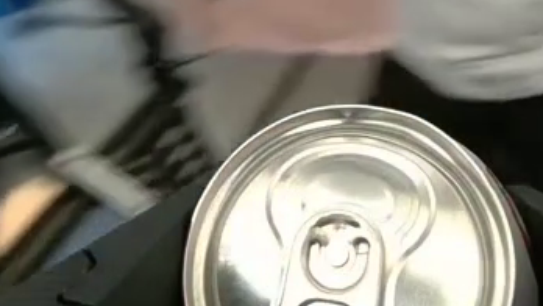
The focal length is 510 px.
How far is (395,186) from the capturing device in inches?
3.45

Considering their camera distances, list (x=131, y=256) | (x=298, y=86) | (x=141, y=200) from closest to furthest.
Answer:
1. (x=131, y=256)
2. (x=141, y=200)
3. (x=298, y=86)

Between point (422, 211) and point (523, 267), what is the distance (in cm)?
1.8

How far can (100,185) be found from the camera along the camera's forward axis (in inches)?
31.03

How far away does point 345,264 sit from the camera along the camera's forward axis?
82 mm

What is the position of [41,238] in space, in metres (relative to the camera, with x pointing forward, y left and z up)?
(0.797, 0.345, -0.127)

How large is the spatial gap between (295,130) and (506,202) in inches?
1.57

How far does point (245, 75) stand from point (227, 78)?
83mm

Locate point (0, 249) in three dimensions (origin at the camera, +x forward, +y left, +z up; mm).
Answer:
(781, 396, -140)

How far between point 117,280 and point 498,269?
0.057 m

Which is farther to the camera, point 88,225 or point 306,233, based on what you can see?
point 88,225

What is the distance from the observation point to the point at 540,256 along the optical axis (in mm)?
87

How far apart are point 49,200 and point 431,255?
85.3 centimetres

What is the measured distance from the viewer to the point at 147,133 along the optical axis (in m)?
0.848

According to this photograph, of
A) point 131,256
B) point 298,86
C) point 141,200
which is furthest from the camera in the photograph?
point 298,86

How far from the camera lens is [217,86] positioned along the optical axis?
219.2cm

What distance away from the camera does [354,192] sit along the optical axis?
88 mm

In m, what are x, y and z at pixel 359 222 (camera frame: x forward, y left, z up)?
(0.084, -0.015, -0.011)

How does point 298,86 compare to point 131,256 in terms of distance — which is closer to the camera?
point 131,256

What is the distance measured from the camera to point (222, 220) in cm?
9.1

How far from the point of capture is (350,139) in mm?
94

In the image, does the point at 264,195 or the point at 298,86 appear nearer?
the point at 264,195
